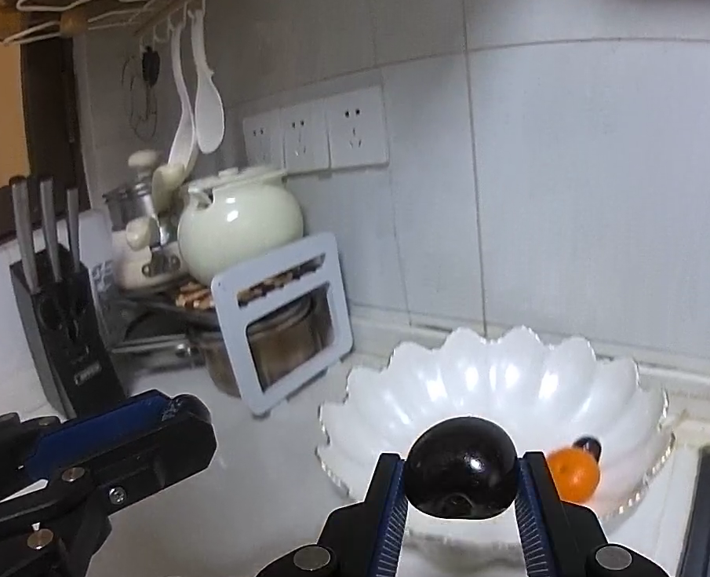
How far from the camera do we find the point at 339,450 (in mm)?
369

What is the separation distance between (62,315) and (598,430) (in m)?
0.61

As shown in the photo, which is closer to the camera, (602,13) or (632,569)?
(632,569)

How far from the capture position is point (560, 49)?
37.7 centimetres

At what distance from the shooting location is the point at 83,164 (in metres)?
0.76

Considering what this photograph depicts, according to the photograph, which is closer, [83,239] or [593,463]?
[593,463]

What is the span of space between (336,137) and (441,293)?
22.9 cm

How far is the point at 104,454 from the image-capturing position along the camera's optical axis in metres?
0.12

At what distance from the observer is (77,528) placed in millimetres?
89

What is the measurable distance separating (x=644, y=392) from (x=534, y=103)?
0.933 ft

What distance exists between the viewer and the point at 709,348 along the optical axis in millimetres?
366

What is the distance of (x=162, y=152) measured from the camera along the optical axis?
27.68 inches

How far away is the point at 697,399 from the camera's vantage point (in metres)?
0.37

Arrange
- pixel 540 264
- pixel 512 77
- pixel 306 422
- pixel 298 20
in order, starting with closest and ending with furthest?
pixel 512 77
pixel 540 264
pixel 306 422
pixel 298 20

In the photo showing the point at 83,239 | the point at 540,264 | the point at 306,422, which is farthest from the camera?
the point at 83,239

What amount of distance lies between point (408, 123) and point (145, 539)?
493mm

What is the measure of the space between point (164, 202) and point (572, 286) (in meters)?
0.51

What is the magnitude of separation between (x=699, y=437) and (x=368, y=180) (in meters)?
0.46

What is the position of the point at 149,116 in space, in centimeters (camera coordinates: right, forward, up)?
(-33.1, 67.8, 26.8)

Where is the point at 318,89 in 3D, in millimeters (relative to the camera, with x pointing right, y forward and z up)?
(-55, 575, 249)

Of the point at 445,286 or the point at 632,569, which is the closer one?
the point at 632,569

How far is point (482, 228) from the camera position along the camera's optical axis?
494mm

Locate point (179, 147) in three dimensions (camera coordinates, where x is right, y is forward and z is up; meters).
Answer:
(-0.245, 0.611, 0.191)
